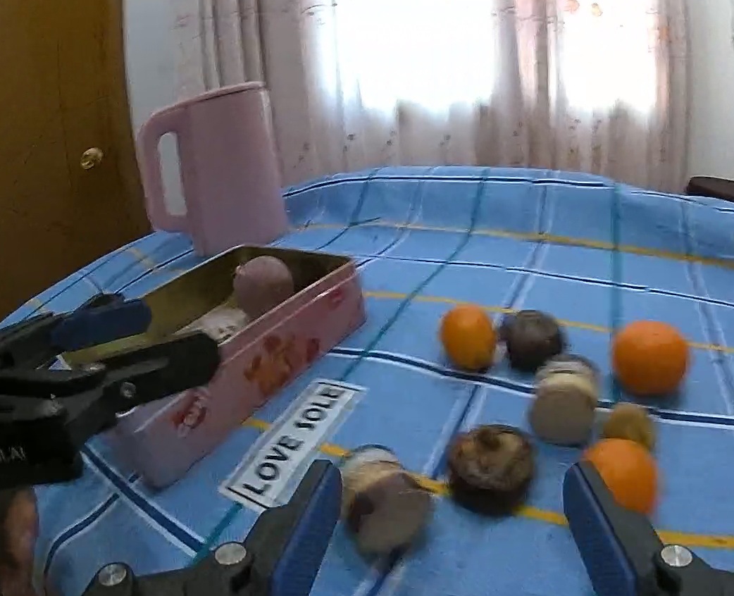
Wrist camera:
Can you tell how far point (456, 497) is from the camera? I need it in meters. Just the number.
0.160
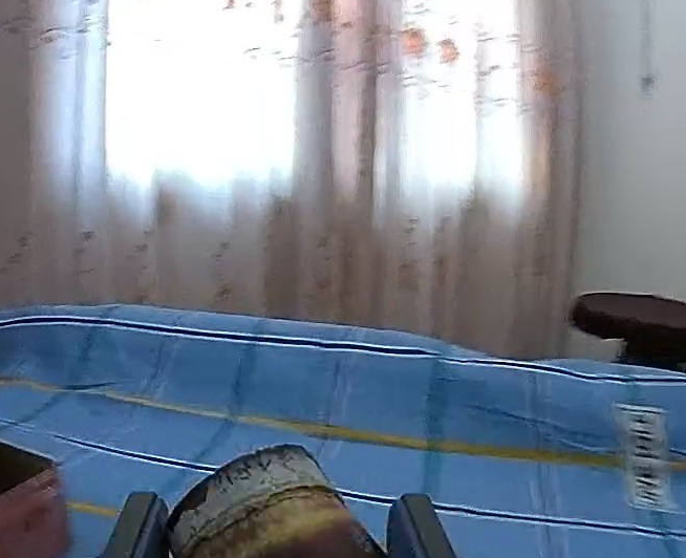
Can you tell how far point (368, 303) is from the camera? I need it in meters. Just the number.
1.746
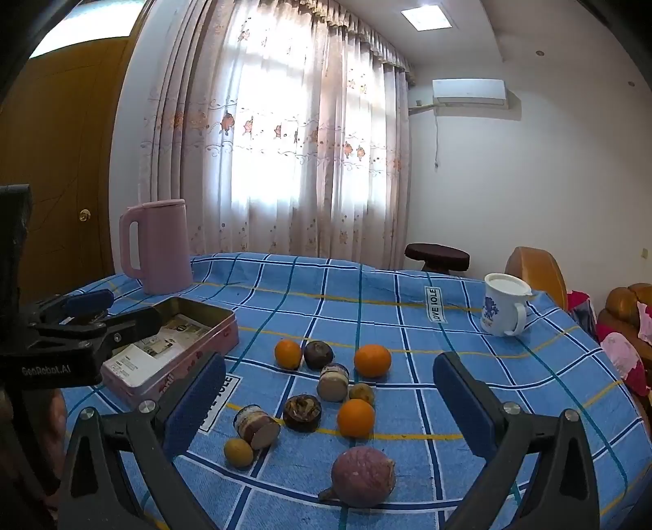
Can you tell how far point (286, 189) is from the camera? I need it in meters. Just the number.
1.441
